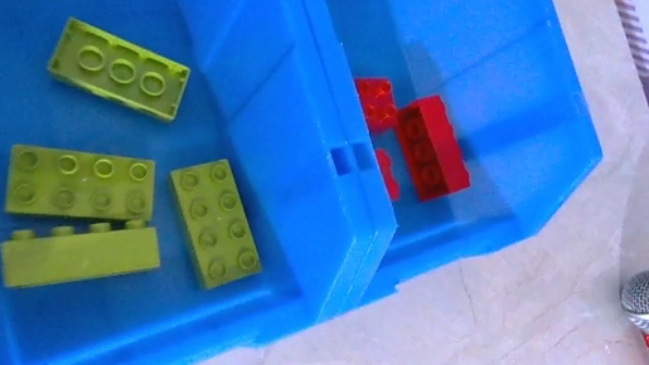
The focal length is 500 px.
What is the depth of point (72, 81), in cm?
24.6
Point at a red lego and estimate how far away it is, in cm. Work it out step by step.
Position in the image: (429, 145)
Endpoints: (414, 101), (446, 194)
Size in the image = sqrt((446 - 414)^2 + (194 - 101)^2) = 98 px
Actual size ≈ 6.4 cm
Distance = focal length * actual size / size in the image = 500 * 6.4 / 98 = 32.7 cm
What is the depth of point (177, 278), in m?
0.264
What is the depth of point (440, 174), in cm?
31.8
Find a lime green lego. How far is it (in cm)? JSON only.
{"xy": [96, 61], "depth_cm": 25.4}
